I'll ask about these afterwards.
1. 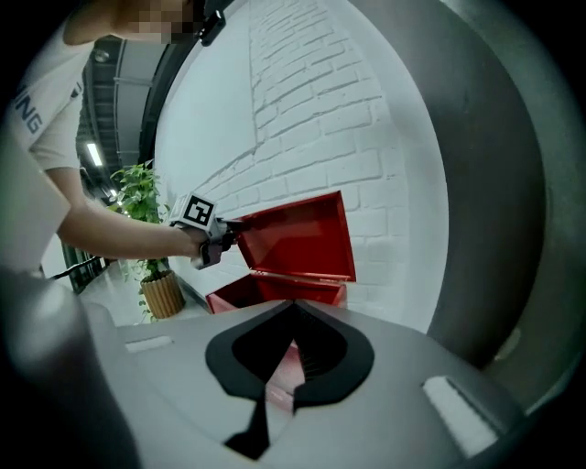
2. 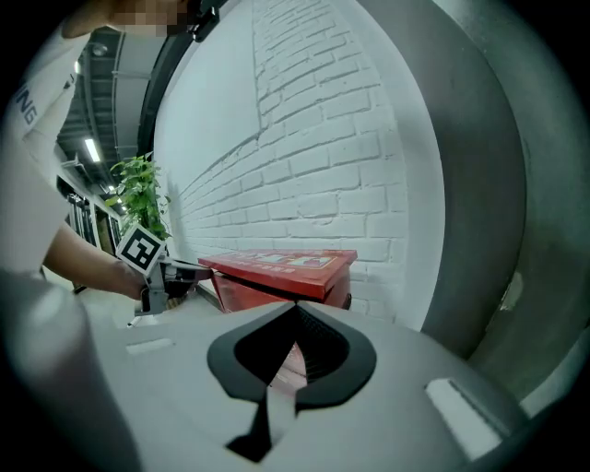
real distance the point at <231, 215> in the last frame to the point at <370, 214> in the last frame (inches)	21.7
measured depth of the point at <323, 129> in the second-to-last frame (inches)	11.2
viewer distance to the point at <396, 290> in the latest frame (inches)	11.7
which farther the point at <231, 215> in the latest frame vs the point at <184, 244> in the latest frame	point at <184, 244> in the latest frame
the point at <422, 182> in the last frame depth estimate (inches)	8.3
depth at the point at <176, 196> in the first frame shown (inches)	39.7
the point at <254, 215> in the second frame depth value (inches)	20.1
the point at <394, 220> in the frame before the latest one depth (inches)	9.8
